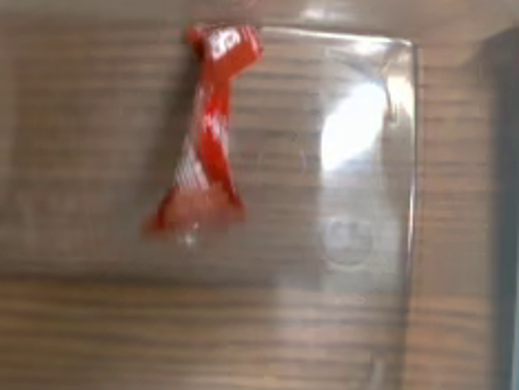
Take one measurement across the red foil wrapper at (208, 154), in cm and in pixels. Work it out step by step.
True size ≈ 8.2 cm
Endpoints: (191, 238), (235, 28)
Apparent size = sqrt((235 - 191)^2 + (238 - 28)^2) = 215 px
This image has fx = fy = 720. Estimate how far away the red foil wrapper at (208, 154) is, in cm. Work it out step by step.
Depth = focal length * true size / apparent size = 720 * 8.2 / 215 = 27.5 cm
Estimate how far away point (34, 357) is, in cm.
27.7
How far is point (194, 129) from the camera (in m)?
0.277
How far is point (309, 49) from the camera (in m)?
0.277
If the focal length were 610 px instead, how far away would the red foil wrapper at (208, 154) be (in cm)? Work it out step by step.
Depth = focal length * true size / apparent size = 610 * 8.2 / 215 = 23.3 cm
